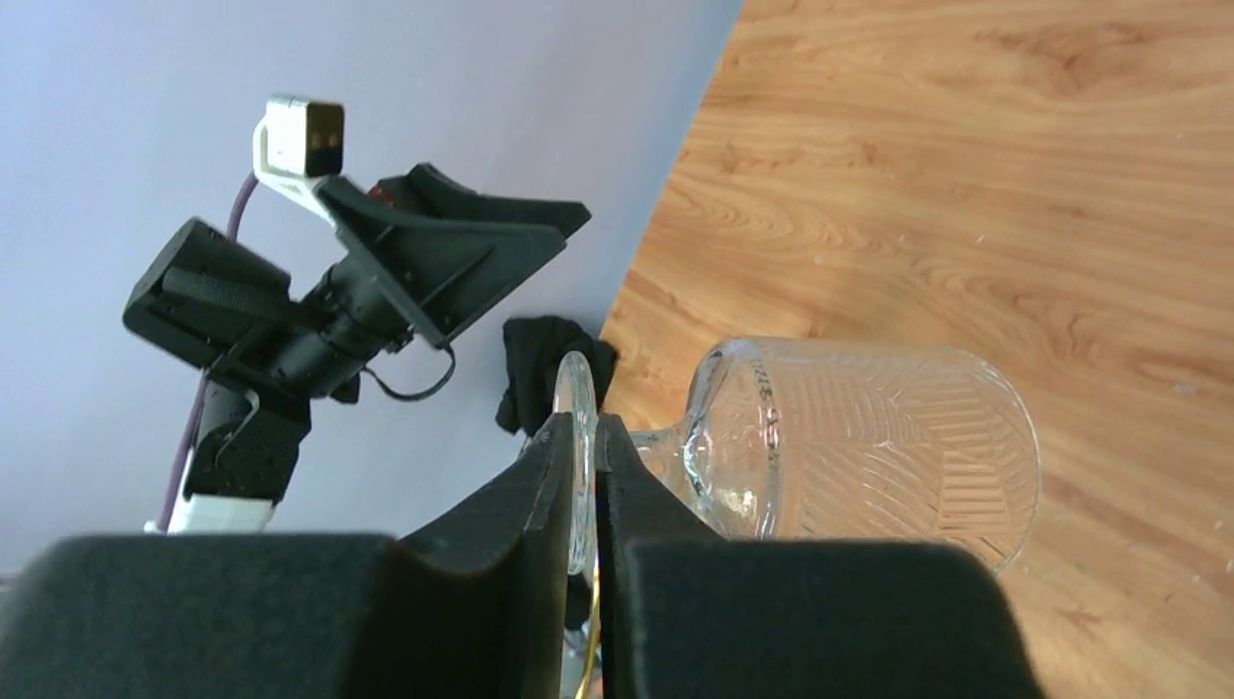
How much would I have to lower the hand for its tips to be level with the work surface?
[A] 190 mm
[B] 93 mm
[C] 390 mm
[C]

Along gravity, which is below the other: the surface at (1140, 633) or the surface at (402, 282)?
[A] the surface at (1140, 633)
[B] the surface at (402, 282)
[A]

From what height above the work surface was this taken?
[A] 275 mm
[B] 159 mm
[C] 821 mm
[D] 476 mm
[D]

